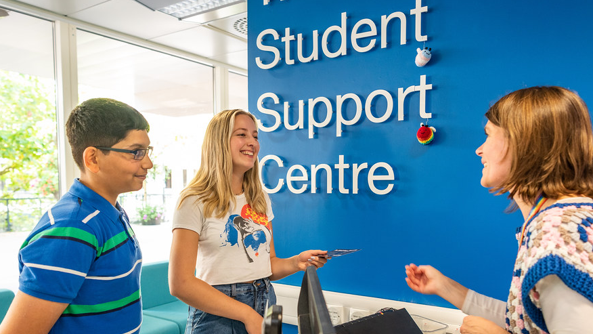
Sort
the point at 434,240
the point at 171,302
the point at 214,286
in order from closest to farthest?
the point at 214,286
the point at 434,240
the point at 171,302

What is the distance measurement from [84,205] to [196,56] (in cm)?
393

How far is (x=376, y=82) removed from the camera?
210 centimetres

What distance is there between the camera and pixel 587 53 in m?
1.64

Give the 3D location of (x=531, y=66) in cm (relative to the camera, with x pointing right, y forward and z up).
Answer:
(100, 174, 43)

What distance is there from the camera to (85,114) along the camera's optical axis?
1364 millimetres

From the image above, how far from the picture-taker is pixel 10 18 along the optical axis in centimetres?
343

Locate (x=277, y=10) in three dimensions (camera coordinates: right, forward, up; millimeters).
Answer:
(-105, 2438, 903)

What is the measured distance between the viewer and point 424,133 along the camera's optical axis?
1.93 meters

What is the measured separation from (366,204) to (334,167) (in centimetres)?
26

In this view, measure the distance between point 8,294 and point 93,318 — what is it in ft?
7.62

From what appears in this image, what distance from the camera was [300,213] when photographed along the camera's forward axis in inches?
92.2

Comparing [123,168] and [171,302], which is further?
[171,302]

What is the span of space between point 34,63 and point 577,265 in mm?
4100

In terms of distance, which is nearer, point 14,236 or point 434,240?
point 434,240

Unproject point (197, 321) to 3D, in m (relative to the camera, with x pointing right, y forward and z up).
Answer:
(-0.38, 1.62, -0.60)

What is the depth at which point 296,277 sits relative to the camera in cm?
238

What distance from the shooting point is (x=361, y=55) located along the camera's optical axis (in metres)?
2.14

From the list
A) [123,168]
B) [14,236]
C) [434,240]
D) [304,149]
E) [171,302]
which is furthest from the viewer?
[171,302]

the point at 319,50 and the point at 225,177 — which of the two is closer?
the point at 225,177

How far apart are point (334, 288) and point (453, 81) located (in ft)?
4.02

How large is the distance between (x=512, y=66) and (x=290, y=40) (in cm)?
117

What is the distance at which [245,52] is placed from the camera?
475 centimetres
